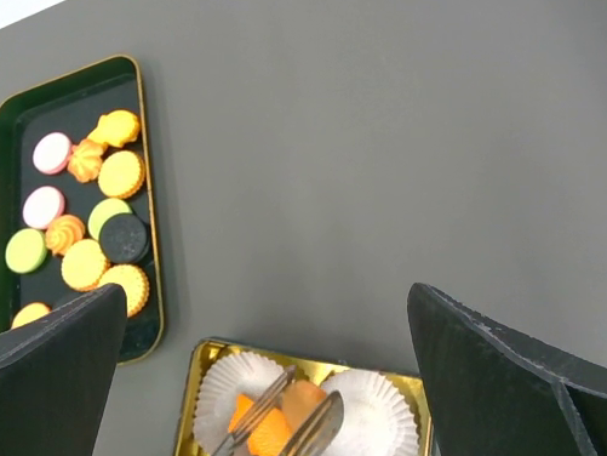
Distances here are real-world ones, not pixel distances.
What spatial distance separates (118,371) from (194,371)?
100 millimetres

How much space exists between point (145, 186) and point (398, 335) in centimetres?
26.8

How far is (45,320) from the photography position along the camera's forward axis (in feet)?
0.344

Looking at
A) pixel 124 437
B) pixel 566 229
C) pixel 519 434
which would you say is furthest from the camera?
pixel 124 437

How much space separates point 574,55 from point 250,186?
0.289 meters

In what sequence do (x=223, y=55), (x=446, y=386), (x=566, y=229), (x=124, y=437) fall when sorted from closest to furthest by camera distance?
(x=446, y=386)
(x=566, y=229)
(x=124, y=437)
(x=223, y=55)

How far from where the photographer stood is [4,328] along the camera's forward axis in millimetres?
432

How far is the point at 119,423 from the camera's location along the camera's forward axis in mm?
387

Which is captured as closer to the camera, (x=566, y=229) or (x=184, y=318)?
(x=566, y=229)

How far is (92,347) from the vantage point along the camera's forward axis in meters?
0.120

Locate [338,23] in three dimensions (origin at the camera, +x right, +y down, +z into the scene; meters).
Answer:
(0.033, -0.196, 0.457)

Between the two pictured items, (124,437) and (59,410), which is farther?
(124,437)

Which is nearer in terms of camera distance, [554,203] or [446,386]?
[446,386]

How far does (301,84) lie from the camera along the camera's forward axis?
446 mm

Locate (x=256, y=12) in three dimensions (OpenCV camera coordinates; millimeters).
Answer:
(-49, -222, 485)

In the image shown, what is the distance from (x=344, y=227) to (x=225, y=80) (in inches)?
7.77

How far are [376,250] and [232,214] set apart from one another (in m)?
0.131

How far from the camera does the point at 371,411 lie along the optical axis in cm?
33.5

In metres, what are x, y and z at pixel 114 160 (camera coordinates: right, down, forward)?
(-0.183, -0.065, 0.450)

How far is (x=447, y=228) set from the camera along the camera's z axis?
14.77 inches

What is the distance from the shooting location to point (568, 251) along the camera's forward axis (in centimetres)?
35.1

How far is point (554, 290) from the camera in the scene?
0.345 m

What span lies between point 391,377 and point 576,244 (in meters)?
0.165
